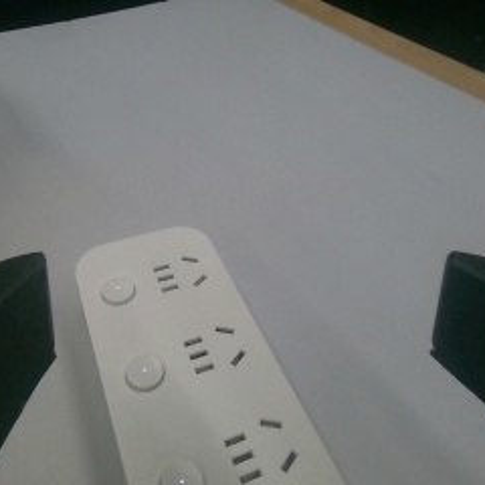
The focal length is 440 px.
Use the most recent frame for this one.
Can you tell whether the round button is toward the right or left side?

Left

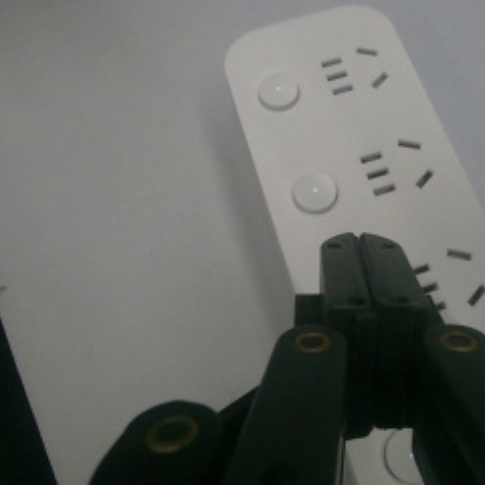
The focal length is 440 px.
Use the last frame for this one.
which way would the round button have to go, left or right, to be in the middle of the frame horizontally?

Left

